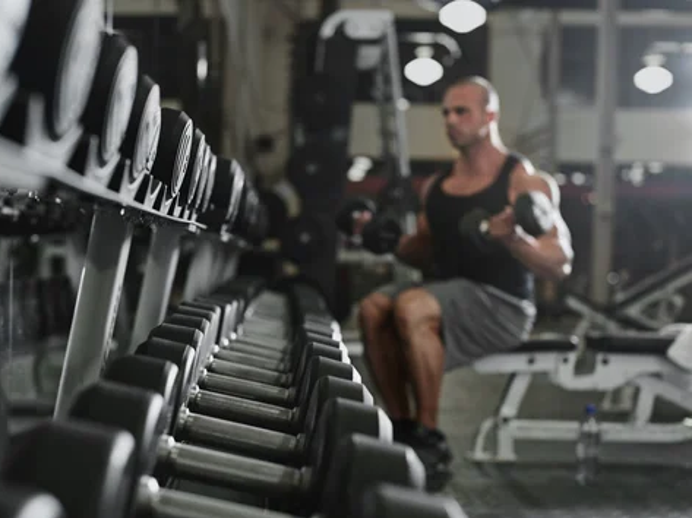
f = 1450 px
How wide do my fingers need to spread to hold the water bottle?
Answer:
I'd estimate 6cm.
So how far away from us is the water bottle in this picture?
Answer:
Roughly 384cm from the viewpoint.
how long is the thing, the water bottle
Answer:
Roughly 21cm at its longest.
